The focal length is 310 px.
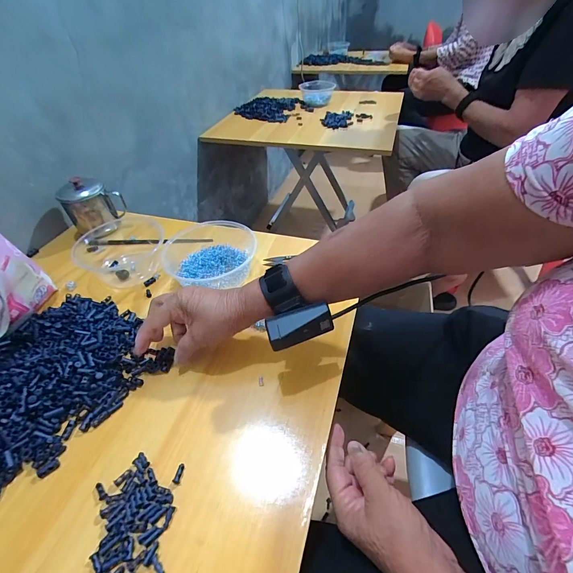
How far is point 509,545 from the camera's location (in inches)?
8.92

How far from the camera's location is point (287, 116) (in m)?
1.047

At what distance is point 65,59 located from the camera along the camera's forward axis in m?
0.546

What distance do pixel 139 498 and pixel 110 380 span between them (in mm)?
138

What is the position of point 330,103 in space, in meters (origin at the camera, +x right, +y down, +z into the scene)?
(0.155, -0.648, 1.095)

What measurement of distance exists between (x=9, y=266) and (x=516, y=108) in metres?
1.074

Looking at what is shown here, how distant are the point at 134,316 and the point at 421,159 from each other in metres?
1.077

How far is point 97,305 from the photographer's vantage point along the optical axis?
1.505ft

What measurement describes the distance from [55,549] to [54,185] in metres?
0.574

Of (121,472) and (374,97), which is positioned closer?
(121,472)

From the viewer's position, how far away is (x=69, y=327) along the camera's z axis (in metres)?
0.420

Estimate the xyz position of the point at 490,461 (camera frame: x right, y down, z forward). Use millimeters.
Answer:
(169, 145, 256)

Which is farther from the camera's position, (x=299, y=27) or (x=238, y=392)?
(x=299, y=27)

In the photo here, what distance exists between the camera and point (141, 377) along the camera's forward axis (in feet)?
1.240

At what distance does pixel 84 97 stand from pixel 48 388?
0.542 m

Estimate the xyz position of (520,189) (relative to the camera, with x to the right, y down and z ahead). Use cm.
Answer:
(16.0, -6.6, 21.2)

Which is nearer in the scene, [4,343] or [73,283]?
[4,343]

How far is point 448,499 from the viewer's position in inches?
13.85

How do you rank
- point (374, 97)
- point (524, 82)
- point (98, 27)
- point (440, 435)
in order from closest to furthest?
point (440, 435)
point (98, 27)
point (524, 82)
point (374, 97)

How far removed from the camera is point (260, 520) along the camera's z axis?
0.901ft

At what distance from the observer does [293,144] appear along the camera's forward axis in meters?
0.897

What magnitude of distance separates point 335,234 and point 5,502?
1.356 ft

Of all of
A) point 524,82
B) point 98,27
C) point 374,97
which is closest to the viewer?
point 98,27
